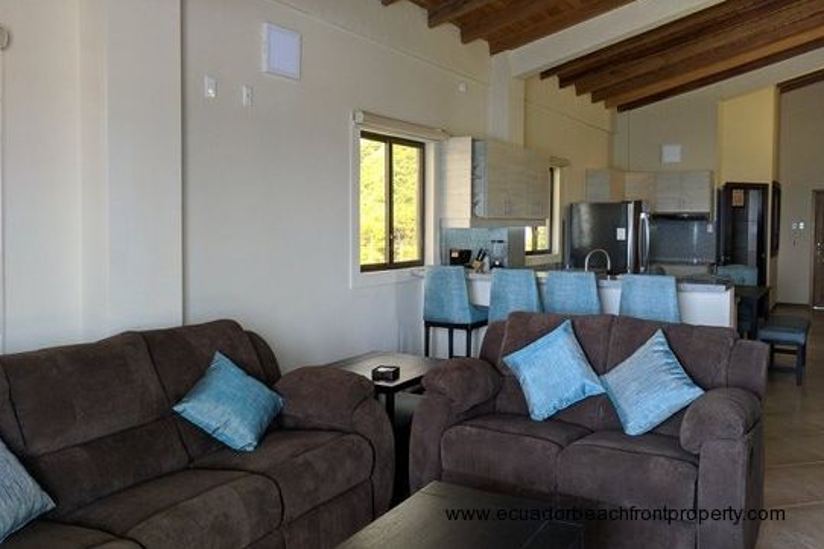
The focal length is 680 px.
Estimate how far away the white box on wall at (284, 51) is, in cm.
408.8
